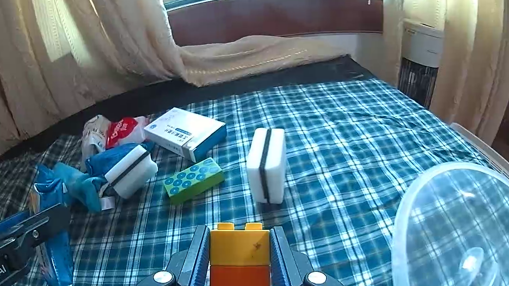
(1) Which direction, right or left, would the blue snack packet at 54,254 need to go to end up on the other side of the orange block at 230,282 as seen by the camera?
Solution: right
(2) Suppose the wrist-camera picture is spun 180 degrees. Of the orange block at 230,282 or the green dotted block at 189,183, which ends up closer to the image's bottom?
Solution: the green dotted block
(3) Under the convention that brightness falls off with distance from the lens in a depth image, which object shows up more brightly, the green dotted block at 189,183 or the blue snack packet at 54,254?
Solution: the blue snack packet
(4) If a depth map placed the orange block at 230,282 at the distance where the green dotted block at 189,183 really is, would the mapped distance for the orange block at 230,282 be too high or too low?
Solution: too high
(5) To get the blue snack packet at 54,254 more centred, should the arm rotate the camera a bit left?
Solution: yes
